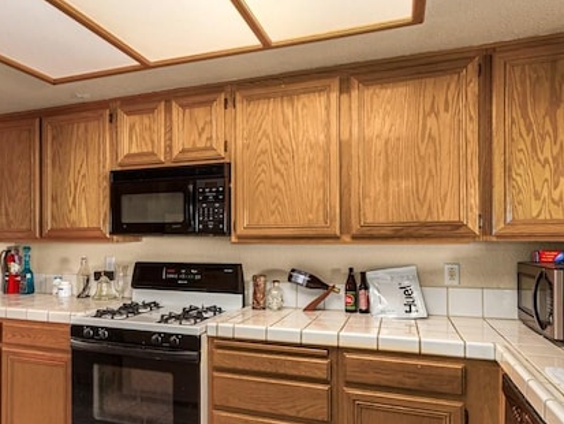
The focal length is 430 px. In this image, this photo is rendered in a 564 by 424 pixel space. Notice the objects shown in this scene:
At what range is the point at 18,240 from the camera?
109 inches

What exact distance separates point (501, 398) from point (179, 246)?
1.86 metres

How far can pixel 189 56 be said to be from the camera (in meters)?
2.04

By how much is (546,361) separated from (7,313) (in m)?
2.62

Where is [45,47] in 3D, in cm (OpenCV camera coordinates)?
(-106, -74, 186)

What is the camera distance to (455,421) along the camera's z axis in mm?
1756

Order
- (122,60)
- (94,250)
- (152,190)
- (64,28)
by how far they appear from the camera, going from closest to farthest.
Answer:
(64,28) → (122,60) → (152,190) → (94,250)

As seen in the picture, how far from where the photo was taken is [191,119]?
2.44 meters

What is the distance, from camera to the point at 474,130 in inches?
81.7

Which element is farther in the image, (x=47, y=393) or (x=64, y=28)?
(x=47, y=393)

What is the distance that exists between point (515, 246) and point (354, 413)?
117cm

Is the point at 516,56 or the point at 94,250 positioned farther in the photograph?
the point at 94,250

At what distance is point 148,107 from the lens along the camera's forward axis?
8.25 feet

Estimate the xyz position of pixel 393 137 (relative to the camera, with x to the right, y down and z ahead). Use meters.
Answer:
(0.52, -0.35, 2.16)

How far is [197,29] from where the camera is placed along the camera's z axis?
178cm

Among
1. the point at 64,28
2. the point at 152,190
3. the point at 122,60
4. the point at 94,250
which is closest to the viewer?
the point at 64,28

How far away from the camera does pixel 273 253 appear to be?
8.42 ft

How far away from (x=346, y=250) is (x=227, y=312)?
75cm

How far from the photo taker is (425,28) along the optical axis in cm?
189

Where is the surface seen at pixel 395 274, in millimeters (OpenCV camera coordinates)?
(583, 330, 2341)

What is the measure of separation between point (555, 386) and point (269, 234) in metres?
1.33

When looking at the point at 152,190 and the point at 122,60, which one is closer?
the point at 122,60

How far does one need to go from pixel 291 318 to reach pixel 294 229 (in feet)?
1.49
